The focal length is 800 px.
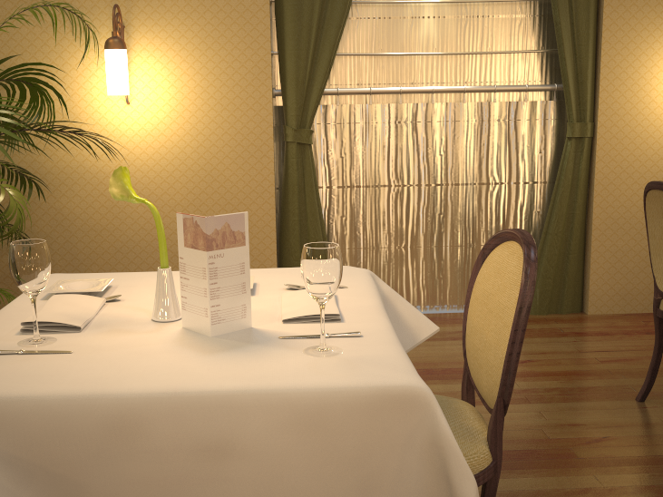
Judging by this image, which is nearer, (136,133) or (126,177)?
(126,177)

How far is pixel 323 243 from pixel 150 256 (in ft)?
10.1

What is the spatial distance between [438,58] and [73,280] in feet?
9.93

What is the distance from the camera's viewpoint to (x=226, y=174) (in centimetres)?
454

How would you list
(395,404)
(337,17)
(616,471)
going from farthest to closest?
(337,17), (616,471), (395,404)

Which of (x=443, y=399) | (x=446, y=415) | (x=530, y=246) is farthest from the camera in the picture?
(x=443, y=399)

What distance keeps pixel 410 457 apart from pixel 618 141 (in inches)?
141

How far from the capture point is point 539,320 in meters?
4.70

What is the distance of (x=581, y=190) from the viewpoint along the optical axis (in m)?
4.71

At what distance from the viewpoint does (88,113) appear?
4432 millimetres

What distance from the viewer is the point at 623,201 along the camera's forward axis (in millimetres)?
4710

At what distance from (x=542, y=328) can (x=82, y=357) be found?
3340mm

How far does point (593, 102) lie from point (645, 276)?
1.07 metres

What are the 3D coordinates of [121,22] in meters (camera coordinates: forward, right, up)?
(4.27, -1.12, 1.20)

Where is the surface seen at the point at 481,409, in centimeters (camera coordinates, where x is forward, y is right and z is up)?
(336, 62, -67)

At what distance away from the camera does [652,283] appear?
15.8 feet

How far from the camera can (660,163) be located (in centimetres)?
468

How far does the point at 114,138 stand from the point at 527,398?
8.54 feet

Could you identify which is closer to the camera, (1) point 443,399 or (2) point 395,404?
(2) point 395,404

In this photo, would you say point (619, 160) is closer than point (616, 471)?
No

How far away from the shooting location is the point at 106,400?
1.47 meters

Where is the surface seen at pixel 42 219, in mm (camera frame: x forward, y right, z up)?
(4519, -1637, 162)

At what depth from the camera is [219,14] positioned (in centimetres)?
438
